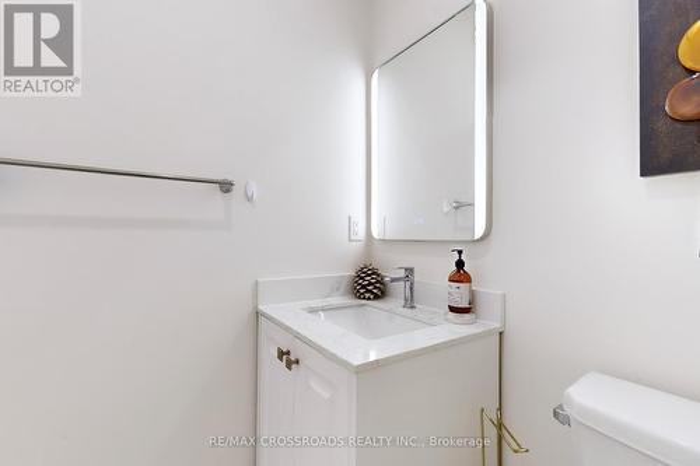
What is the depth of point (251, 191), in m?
1.16
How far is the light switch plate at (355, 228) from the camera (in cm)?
139.8
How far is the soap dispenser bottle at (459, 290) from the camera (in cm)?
95.4
